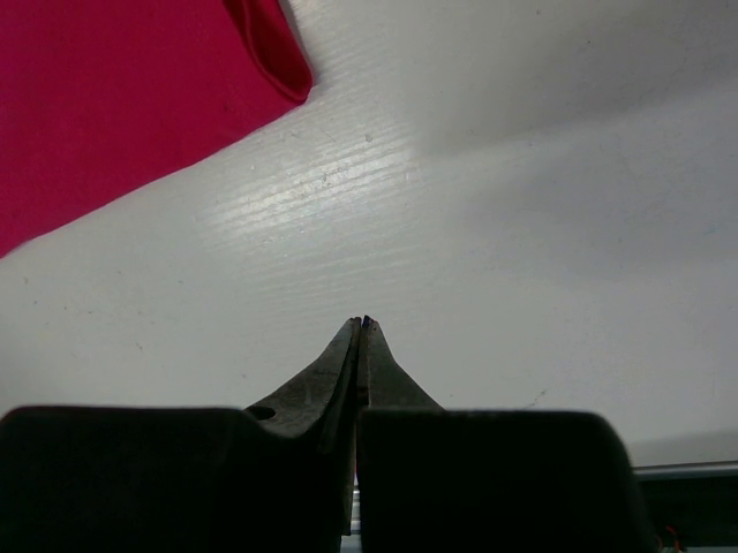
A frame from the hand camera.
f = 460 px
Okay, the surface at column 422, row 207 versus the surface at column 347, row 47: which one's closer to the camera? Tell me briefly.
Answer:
The surface at column 347, row 47, I think.
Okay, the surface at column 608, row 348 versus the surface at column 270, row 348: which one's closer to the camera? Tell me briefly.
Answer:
The surface at column 608, row 348, I think.
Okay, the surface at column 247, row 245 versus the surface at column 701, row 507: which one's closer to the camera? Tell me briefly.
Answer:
The surface at column 247, row 245, I think.
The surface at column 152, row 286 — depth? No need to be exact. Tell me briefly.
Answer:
Looks like 27 cm.
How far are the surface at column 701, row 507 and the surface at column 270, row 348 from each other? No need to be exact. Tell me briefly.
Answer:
Around 30 cm.
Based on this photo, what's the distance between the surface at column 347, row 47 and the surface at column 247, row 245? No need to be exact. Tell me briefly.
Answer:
Somewhere around 11 cm.
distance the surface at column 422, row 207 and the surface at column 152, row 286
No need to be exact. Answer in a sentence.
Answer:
I'd say 17 cm.
